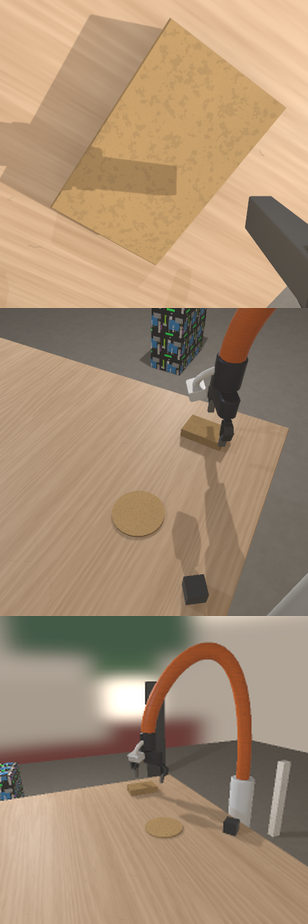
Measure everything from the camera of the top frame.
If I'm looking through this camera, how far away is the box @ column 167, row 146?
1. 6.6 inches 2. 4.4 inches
2
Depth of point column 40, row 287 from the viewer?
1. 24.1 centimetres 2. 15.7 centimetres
2
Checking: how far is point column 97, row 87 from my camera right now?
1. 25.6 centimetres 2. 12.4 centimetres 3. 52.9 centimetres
2
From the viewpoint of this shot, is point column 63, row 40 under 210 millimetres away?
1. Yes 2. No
1
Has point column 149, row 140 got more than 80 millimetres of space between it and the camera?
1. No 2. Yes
2
